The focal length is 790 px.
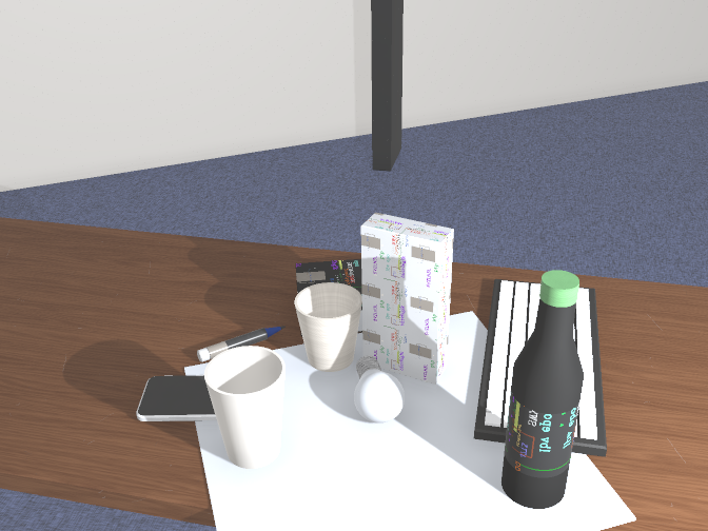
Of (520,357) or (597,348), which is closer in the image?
(520,357)

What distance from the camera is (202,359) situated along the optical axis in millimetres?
926

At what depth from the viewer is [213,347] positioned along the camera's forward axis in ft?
3.062

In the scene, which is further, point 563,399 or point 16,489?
point 16,489

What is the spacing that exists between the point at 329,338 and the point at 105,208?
85.23 inches

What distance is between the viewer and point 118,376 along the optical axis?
91.6 cm

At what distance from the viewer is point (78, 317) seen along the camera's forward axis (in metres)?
1.023

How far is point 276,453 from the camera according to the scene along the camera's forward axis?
791 mm

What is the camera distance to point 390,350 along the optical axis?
2.938 ft

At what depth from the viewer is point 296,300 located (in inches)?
35.23

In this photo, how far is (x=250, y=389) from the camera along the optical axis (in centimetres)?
80.3

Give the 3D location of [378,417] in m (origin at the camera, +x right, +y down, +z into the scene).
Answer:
(0.025, 0.156, 0.811)

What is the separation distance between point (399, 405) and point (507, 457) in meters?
0.132

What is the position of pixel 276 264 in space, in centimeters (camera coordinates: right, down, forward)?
(-11.1, -0.1, 112.9)

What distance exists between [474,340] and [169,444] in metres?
0.378

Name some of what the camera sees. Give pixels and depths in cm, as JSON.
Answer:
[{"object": "cup", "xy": [249, 412], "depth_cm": 73.4}, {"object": "bottle", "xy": [545, 399], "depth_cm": 66.7}, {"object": "marker", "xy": [237, 341], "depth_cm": 94.4}, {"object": "box", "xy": [407, 295], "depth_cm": 84.7}]

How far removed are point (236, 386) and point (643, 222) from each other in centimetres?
218.2
